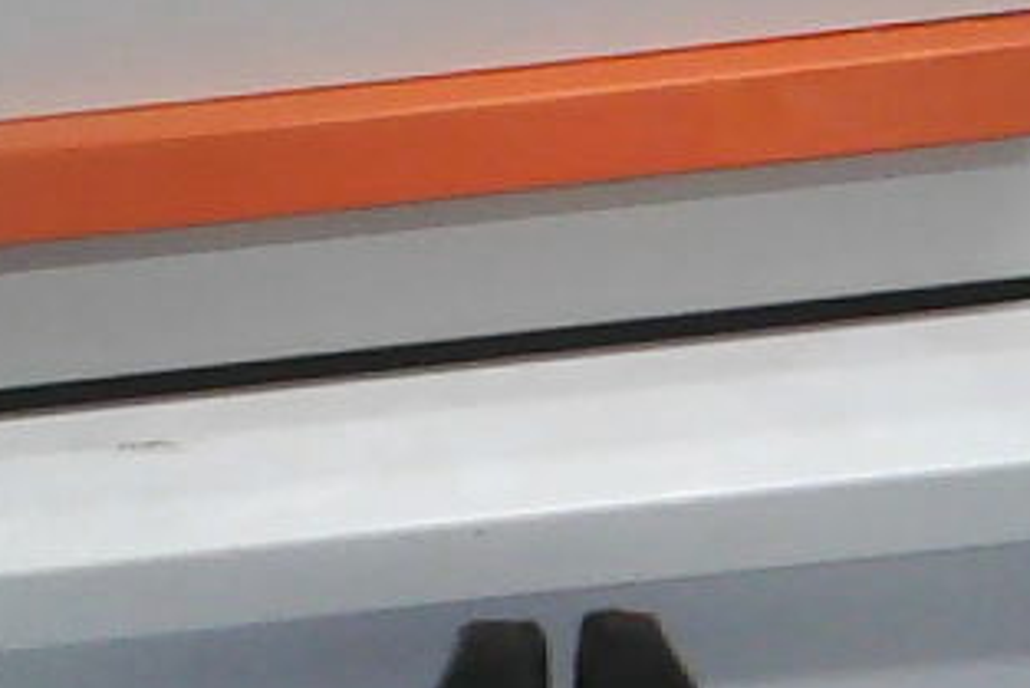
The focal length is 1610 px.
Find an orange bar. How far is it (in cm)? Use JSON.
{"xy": [712, 106], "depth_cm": 35.0}
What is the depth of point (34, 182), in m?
0.35
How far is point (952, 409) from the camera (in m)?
0.36
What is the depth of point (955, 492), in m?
0.34
